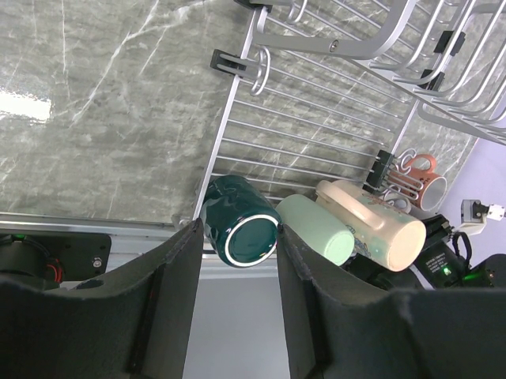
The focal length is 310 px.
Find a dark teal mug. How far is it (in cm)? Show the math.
Location: (239, 219)
Edge pixels: (210, 241), (266, 199)
Size in pixels = sqrt((266 - 210)^2 + (241 - 199)^2) = 70 px
Real size ≈ 8.0 cm
Distance = focal length * real size / size in pixels = 310 * 8.0 / 70 = 35.4 cm
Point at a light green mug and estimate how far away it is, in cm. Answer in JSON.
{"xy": [326, 234], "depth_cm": 38.2}
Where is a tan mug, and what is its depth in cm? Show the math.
Location: (389, 236)
Edge pixels: (318, 197), (418, 253)
Size in pixels = sqrt((418 - 318)^2 + (253 - 197)^2) = 115 px
Real size ≈ 15.4 cm
Distance = focal length * real size / size in pixels = 310 * 15.4 / 115 = 41.5 cm
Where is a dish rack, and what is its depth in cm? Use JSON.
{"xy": [334, 75], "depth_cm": 45.6}
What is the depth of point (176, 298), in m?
0.099
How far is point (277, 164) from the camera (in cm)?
48.1
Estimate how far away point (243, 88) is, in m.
0.403
